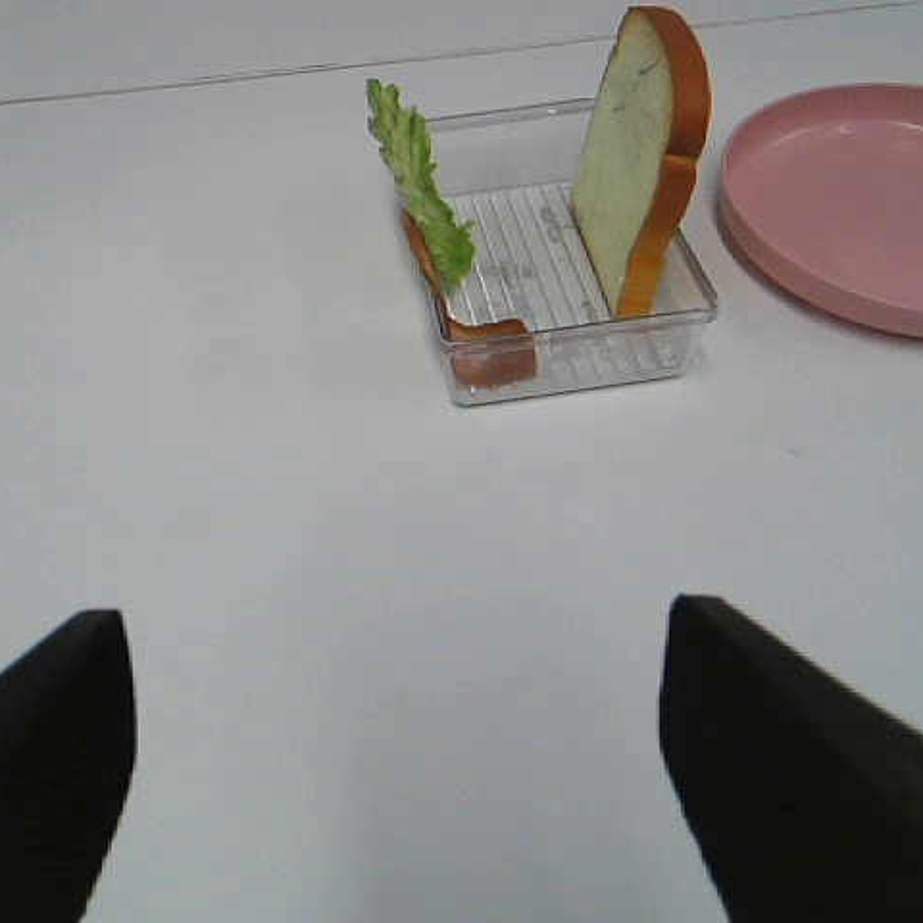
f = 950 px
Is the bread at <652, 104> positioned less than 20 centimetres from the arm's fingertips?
No.
